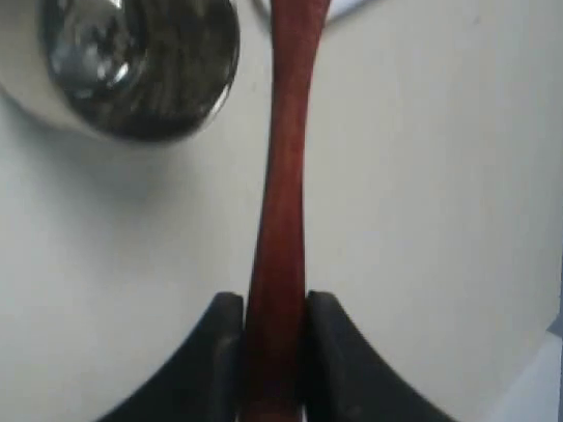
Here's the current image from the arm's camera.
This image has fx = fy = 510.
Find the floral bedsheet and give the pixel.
floral bedsheet not found
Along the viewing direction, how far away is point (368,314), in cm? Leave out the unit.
41.1
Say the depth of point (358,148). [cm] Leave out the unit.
35.2
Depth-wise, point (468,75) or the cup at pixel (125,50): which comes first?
cup at pixel (125,50)
